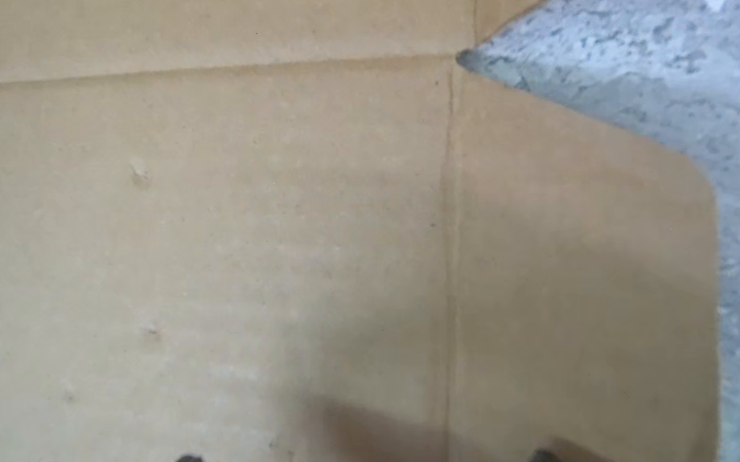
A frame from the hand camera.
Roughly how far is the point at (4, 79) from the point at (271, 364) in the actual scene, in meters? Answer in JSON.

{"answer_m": 0.115}

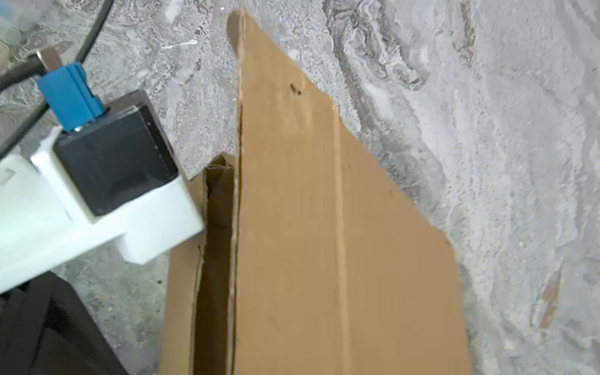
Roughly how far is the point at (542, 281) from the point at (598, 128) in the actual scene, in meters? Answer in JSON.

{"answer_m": 0.149}

